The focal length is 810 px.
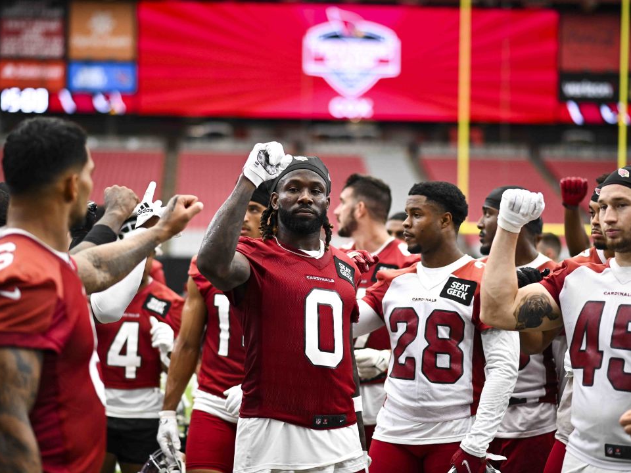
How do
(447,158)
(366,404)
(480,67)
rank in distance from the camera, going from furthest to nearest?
(447,158), (480,67), (366,404)

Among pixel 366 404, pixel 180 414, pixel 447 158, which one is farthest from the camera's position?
pixel 447 158

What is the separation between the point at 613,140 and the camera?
21.8m

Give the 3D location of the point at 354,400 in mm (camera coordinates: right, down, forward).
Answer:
(162, 680, 3376)

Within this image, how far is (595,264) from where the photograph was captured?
3.18 meters

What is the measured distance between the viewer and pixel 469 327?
378 centimetres

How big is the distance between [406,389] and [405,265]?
1079 millimetres

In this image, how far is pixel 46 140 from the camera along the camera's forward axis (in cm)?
222

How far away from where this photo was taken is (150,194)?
10.6 ft

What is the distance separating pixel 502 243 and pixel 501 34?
639 inches

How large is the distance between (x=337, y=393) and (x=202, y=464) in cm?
116

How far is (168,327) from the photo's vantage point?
5.20 m

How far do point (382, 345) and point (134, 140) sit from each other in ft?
59.5

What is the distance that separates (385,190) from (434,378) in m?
2.38

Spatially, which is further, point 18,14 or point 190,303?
point 18,14

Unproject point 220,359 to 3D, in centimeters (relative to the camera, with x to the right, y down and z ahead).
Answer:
(-50, 65, 431)

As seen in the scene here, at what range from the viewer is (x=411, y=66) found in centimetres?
1868

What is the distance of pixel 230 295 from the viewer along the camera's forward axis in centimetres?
317

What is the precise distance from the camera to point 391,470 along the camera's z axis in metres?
3.82

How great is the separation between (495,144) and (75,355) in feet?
69.3

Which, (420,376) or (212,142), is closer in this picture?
(420,376)

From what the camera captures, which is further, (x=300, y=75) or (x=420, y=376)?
(x=300, y=75)

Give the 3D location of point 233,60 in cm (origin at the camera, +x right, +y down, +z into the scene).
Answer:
(-190, -411, 1894)
